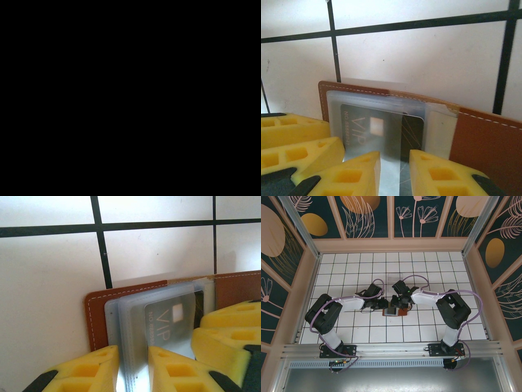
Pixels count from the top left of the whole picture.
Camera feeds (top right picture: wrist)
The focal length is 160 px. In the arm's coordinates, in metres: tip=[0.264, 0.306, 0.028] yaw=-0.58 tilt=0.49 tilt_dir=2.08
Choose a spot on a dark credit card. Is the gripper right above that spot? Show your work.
Dark credit card: at (383, 128)
Where the gripper would land: (399, 153)
Error right in the picture ≈ -0.009 m
Error up in the picture ≈ 0.014 m
Picture right, in the arm's axes = (cos(yaw), sin(yaw)) = (cos(-0.58), sin(-0.58)) = (0.836, -0.548)
Picture up, in the arm's axes = (-sin(yaw), cos(yaw)) = (0.548, 0.836)
Move = error right * picture right + error up * picture up = -0.009 * (0.836, -0.548) + 0.014 * (0.548, 0.836) = (0.000, 0.017) m
Goal = tip + move = (0.264, 0.306) + (0.000, 0.017) = (0.264, 0.323) m
Length of the move = sqrt(0.000^2 + 0.017^2) = 0.017 m
Lined up (within 0.02 m)? 0.017 < 0.02, so yes
